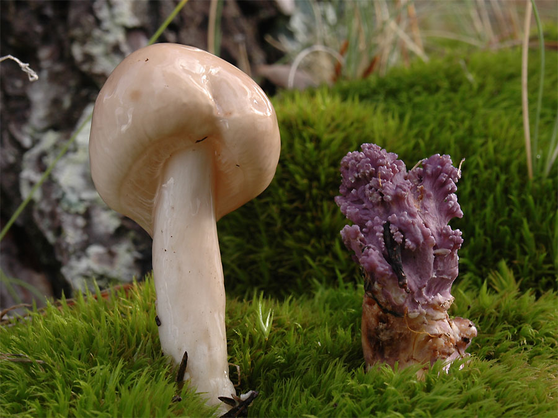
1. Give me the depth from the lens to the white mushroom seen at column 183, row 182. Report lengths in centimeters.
It's 19.6 centimeters away.
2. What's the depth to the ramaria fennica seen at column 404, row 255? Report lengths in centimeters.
The ramaria fennica seen at column 404, row 255 sits about 19.6 centimeters away.
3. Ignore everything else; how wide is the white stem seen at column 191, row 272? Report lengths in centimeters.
Roughly 2.1 centimeters.
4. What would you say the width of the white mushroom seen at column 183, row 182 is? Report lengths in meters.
Around 0.054 meters across.
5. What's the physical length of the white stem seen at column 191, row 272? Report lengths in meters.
Around 0.079 meters long.
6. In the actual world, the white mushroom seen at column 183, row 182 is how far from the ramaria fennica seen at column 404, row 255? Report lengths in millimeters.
Around 72 millimeters.
